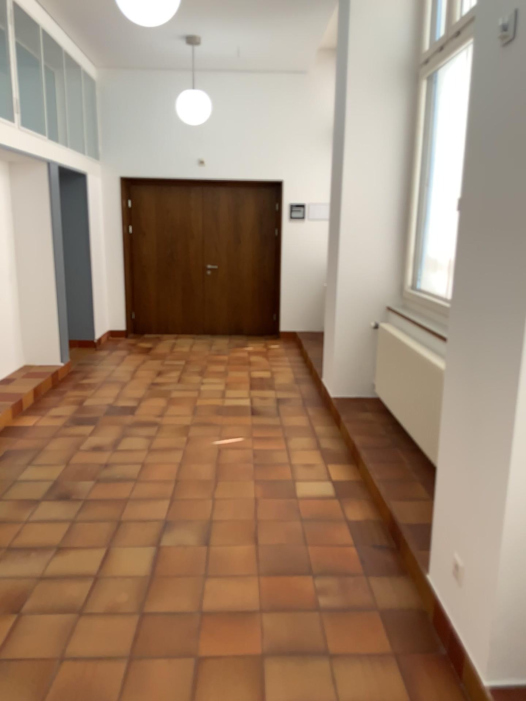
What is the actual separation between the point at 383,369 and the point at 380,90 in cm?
226

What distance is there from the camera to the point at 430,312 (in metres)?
4.31

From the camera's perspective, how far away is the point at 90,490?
11.2ft

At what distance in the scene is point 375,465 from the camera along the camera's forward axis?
3629mm

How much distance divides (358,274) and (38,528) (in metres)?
3.16

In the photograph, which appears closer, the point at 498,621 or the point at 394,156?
the point at 498,621

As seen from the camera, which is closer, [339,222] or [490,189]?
[490,189]

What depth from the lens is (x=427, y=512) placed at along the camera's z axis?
9.96 feet

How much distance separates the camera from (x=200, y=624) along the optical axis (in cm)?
231

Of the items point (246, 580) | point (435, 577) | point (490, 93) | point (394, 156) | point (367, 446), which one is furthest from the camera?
point (394, 156)

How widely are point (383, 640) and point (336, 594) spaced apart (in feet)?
1.05

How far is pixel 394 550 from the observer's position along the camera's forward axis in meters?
2.87

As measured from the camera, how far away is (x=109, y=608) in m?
2.39

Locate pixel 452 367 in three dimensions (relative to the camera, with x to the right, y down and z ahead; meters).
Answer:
(0.68, 0.09, 2.04)

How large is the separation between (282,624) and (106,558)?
0.93 m

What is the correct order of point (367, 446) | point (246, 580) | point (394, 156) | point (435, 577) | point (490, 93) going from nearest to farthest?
1. point (490, 93)
2. point (435, 577)
3. point (246, 580)
4. point (367, 446)
5. point (394, 156)

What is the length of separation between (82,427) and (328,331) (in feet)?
7.16

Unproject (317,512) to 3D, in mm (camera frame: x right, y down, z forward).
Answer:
(316, 959, 3238)

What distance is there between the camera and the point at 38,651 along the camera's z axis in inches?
83.8

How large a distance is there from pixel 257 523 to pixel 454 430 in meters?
1.42

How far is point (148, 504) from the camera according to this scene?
3.28 m

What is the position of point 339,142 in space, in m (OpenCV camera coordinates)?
(0.64, -1.64, 4.67)

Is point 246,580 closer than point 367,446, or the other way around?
point 246,580
